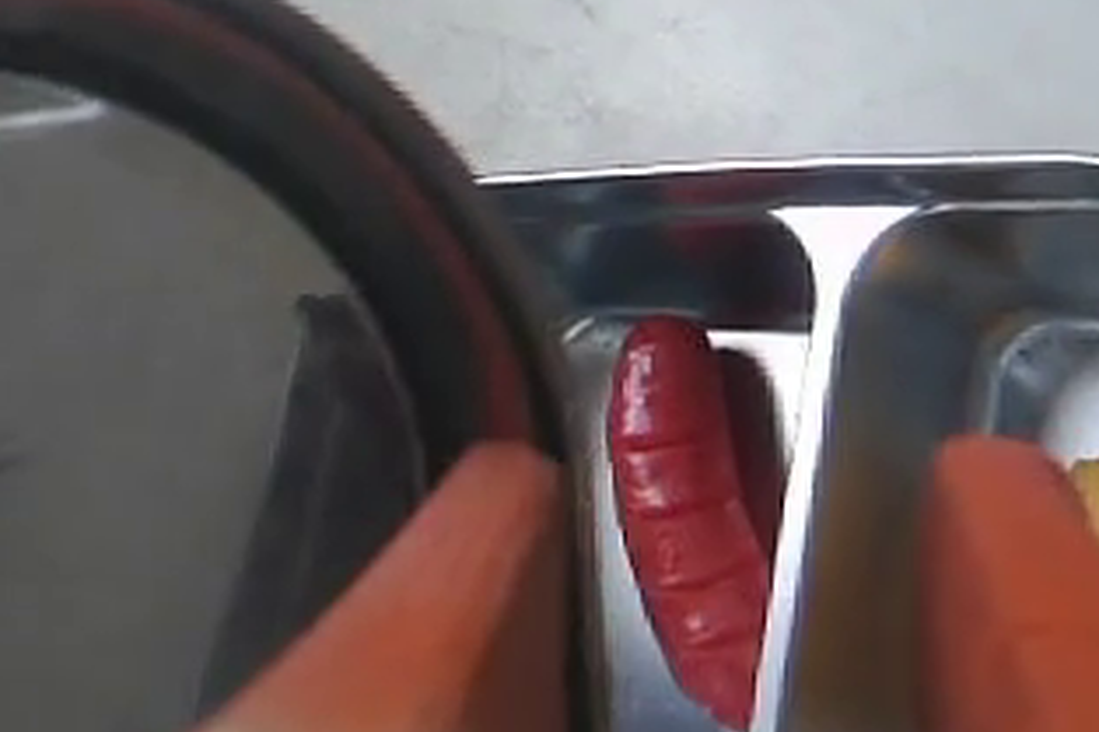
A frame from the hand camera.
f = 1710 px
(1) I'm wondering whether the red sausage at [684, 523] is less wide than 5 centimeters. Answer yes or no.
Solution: Yes.
